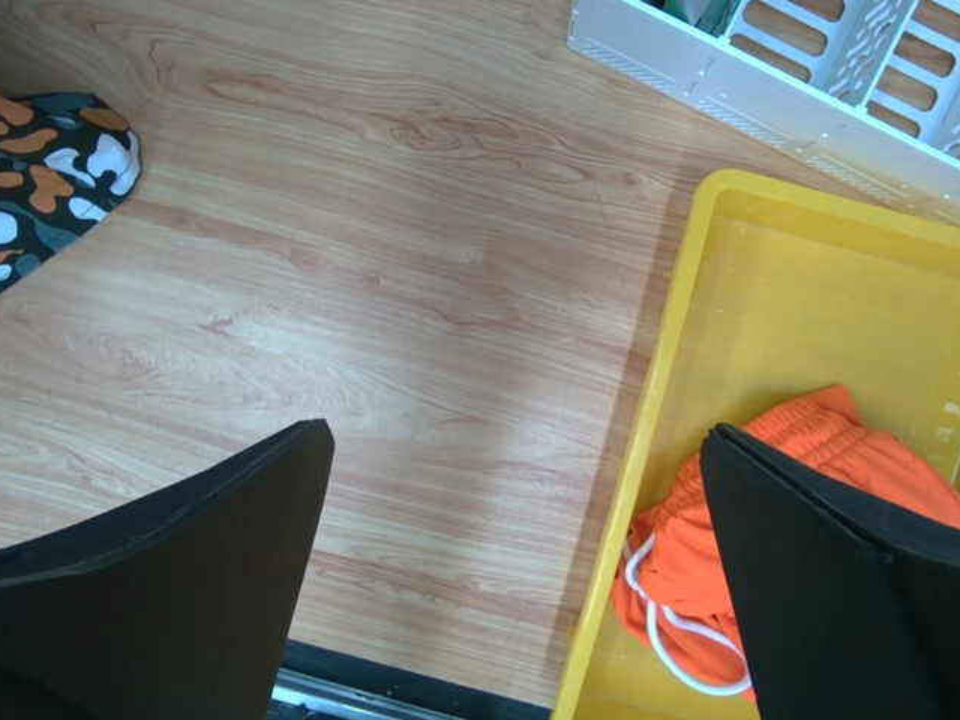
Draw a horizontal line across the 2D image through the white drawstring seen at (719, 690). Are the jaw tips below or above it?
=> above
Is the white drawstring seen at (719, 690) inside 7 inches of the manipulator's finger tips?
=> no
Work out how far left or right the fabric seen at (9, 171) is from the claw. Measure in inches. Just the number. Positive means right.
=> -12.0
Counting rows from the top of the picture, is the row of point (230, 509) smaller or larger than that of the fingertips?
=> larger
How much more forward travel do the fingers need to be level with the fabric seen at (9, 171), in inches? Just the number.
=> 9.9
